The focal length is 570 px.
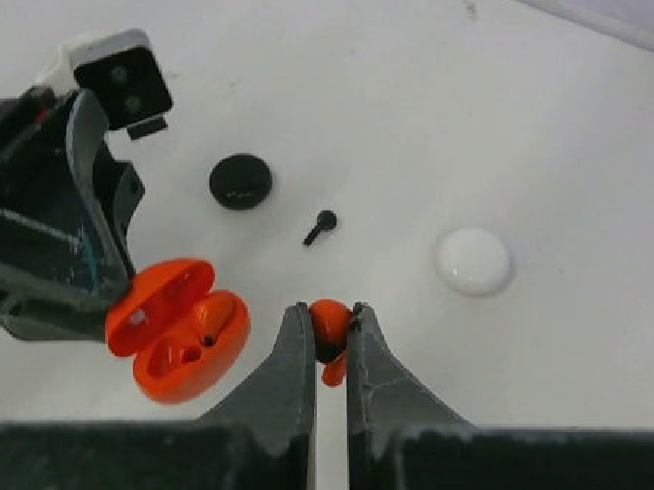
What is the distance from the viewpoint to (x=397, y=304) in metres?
0.39

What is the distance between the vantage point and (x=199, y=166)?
0.47 m

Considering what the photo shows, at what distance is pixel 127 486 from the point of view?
0.03 m

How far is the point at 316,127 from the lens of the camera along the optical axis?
19.06 inches

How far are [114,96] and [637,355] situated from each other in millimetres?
344

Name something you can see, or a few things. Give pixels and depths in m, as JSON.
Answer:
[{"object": "worktop", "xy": [635, 193], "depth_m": 0.415}, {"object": "white round case", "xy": [475, 261], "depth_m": 0.381}, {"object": "black earbud", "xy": [317, 226], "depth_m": 0.420}, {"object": "red earbud", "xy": [330, 318], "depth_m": 0.131}, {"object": "black round case", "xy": [243, 180], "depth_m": 0.442}]

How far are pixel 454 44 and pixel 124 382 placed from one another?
0.40 meters

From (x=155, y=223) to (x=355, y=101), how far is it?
19.7 cm

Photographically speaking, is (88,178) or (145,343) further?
(88,178)

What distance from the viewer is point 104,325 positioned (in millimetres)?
218

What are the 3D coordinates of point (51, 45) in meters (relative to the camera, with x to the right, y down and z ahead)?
(-0.278, -0.202, 0.583)

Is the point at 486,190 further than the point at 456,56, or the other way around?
the point at 456,56

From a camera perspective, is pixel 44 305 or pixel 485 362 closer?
pixel 44 305

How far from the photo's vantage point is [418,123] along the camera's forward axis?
474 mm

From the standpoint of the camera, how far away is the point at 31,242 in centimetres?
22.1

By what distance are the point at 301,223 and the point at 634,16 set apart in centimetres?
34.4

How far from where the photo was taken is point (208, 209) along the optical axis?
17.68 inches

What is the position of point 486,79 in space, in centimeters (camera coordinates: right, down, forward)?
(14.0, -14.4, 49.4)
